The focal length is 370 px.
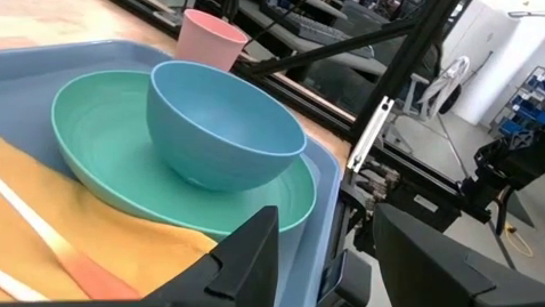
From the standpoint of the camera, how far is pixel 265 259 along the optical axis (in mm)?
80

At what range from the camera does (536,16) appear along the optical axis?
4.529 metres

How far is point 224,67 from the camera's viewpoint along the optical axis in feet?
1.520

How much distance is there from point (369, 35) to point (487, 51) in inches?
206.57

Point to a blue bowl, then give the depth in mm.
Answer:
(225, 124), 394 mm

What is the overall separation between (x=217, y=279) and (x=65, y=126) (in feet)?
0.927

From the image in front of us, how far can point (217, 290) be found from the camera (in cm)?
6.1

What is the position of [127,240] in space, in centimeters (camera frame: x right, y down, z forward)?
(-9.6, 5.7, 24.7)

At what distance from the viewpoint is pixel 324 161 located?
0.507 metres

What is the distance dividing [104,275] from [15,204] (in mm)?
72

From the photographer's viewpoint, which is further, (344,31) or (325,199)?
(344,31)

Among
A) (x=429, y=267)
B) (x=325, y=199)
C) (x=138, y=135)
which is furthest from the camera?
(x=325, y=199)

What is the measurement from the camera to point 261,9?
1.008 metres

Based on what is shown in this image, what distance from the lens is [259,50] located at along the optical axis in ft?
3.085

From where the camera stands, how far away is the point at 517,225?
3369 millimetres

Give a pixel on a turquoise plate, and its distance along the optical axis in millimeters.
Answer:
(138, 190), 304 millimeters

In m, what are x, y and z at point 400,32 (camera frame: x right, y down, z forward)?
(0.210, -0.198, 0.593)

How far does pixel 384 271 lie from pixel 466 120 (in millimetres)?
5914

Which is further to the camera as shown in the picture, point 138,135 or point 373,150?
point 373,150
